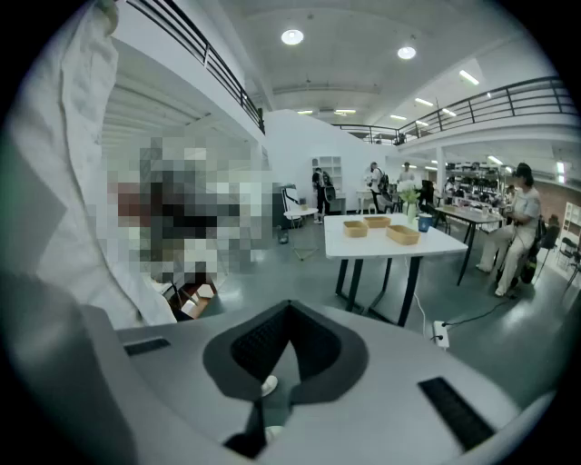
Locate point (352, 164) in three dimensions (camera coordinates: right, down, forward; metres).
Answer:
(1.930, -2.173, 3.897)

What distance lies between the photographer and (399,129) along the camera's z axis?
13.258ft

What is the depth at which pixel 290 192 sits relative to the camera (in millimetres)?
3256

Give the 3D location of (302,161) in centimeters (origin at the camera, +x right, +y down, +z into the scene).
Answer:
(33.1, -222.6, 395.3)

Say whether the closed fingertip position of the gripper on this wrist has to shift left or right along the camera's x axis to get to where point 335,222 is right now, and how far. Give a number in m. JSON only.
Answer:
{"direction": "right", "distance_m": 0.301}

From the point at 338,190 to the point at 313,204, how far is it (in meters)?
0.919

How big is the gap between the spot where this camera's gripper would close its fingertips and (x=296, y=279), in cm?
157.6

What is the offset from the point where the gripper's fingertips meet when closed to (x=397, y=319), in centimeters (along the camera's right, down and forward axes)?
(87.6, 66.1, 74.9)

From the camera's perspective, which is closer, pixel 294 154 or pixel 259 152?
pixel 259 152

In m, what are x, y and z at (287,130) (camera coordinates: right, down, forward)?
(-0.149, -3.238, 3.728)

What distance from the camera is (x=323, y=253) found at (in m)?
2.106

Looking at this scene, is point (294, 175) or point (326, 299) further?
point (294, 175)

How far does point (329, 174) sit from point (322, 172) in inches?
13.85

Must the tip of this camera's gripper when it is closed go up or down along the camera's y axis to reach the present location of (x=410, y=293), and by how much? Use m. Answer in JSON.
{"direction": "down", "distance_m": 0.285}

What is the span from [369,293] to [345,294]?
248 millimetres

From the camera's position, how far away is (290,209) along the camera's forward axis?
3.312m

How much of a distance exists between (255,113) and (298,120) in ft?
4.398

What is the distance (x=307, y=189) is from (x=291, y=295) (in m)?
3.489

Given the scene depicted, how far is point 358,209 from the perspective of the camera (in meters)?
4.264

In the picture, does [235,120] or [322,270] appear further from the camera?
[235,120]

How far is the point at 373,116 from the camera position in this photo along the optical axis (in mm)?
4159

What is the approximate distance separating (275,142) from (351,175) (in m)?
2.644

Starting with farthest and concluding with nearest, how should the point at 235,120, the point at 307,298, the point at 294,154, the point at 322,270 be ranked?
the point at 294,154, the point at 235,120, the point at 322,270, the point at 307,298

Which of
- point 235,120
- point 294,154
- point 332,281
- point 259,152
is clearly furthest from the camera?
point 294,154

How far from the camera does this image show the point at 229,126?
7.275 ft

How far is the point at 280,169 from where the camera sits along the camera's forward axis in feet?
13.328

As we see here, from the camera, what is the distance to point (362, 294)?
1197 millimetres
